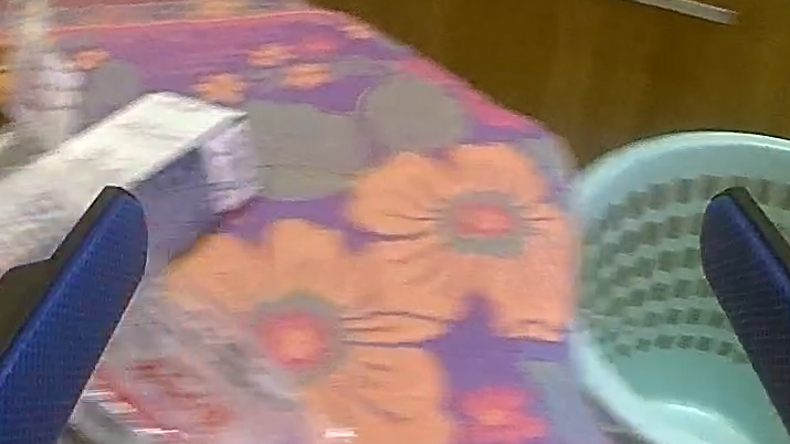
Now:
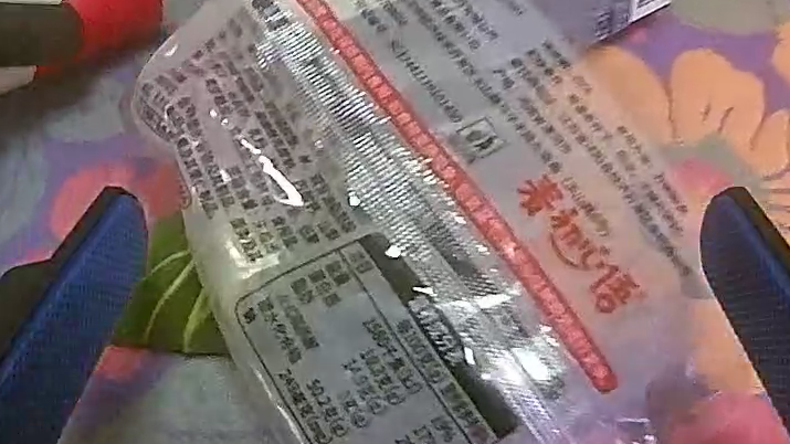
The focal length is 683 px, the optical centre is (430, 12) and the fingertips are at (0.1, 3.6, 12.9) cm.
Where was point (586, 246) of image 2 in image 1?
[186, 395]
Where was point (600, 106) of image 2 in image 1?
[177, 300]
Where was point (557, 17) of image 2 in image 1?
[161, 226]
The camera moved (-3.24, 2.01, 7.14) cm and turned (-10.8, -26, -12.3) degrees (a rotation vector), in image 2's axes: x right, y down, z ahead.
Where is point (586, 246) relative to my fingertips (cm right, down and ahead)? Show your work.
Match in image 1: (186, 395)
Lens distortion: too large to triangulate
Depth by eye ≈ 11.4 cm
Right of the camera ≈ 2.8 cm
Down from the camera ≈ 4.2 cm
Offset = (right, down, depth) − fingertips = (2.8, 4.2, 11.4) − (0.1, 3.6, 12.9) = (2.7, 0.6, -1.5) cm
Would the fingertips close on that exact spot? maybe
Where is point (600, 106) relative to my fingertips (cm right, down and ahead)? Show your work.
Match in image 1: (177, 300)
Lens distortion: too large to triangulate
Depth by eye ≈ 13.6 cm
Right of the camera = (x − centre x) × depth / focal length = (600 − 430) × 13.6 / 683 = 3.4 cm
Down from the camera = (y − centre y) × depth / focal length = (106 − 12) × 13.6 / 683 = 1.9 cm
Offset = (right, down, depth) − fingertips = (3.4, 1.9, 13.6) − (0.1, 3.6, 12.9) = (3.3, -1.7, 0.7) cm
Would the fingertips close on that exact spot? maybe
